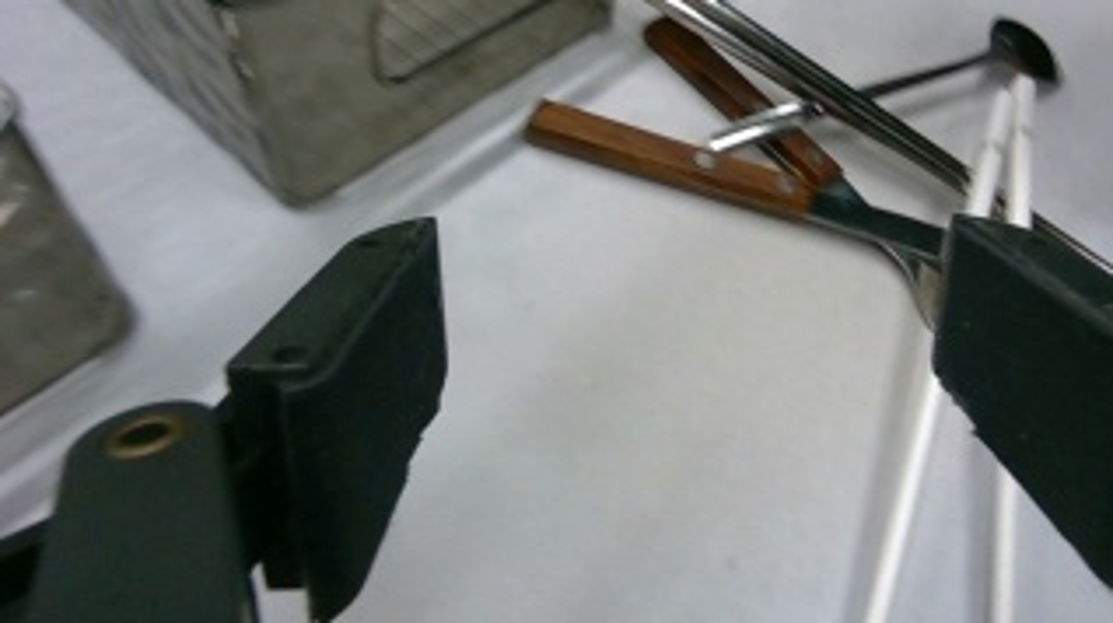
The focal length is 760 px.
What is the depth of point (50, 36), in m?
0.261
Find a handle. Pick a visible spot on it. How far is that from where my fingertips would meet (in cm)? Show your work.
Where the fingertips would meet: pixel (702, 254), depth ≈ 11.2 cm
Handle: pixel (575, 131), depth ≈ 25.2 cm
Ahead = object depth − fingertip depth = 25.2 − 11.2 = 14.0 cm
Right of the fingertips ≈ -2.9 cm
Down from the fingertips ≈ -3.3 cm
Total distance = √(ahead² + right² + down²) = √(14.0² + (-2.9)² + (-3.3)²) = 14.7 cm
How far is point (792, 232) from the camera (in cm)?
25.0
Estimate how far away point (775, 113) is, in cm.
26.8
